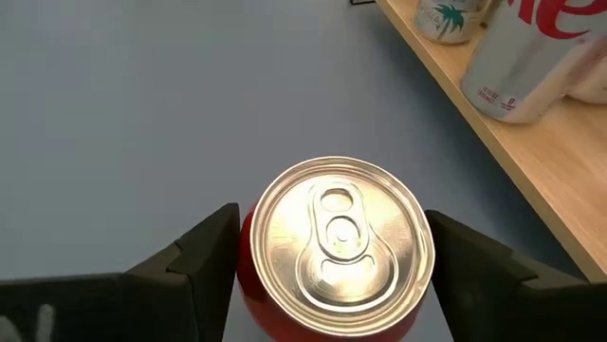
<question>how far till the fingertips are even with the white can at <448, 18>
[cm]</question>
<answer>18.2 cm.</answer>
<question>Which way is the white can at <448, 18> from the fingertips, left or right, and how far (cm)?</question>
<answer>Right by 10.4 cm.</answer>
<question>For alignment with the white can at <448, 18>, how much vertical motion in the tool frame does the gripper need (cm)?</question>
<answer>Up by 8.5 cm.</answer>
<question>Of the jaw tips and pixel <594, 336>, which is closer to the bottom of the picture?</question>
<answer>Pixel <594, 336>.</answer>
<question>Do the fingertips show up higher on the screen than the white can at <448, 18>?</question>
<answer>No.</answer>
